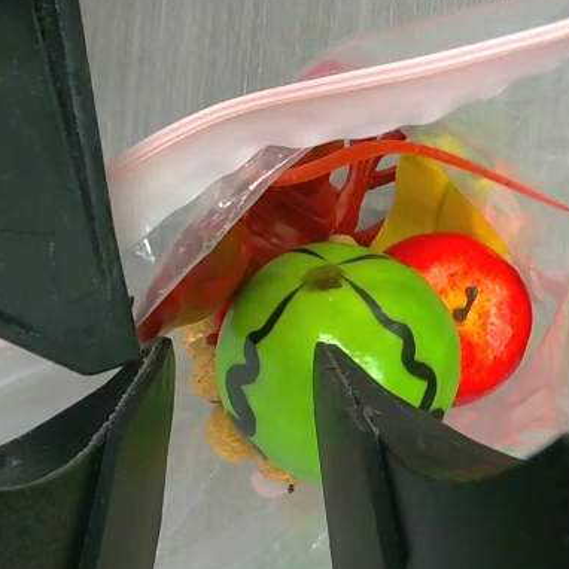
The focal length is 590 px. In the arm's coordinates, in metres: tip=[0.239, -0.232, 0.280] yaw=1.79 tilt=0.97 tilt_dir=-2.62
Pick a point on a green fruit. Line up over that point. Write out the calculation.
Green fruit: at (352, 298)
Where the gripper would land: (269, 347)
Gap right in the image ~ 0.022 m
Gap up in the image ~ 0.013 m
Image right, in the arm's axes = (cos(yaw), sin(yaw)) = (cos(1.79), sin(1.79)) = (-0.217, 0.976)
Image up, in the arm's axes = (-sin(yaw), cos(yaw)) = (-0.976, -0.217)
Move = gap right * image right + gap up * image up = 0.022 * (-0.217, 0.976) + 0.013 * (-0.976, -0.217) = (-0.017, 0.019) m
Goal = tip + move = (0.239, -0.232) + (-0.017, 0.019) = (0.222, -0.213) m
Distance to move = sqrt((-0.017)**2 + 0.019**2) = 0.025 m
Lined up before the move (within 0.02 m)? 0.025 >= 0.02, so no
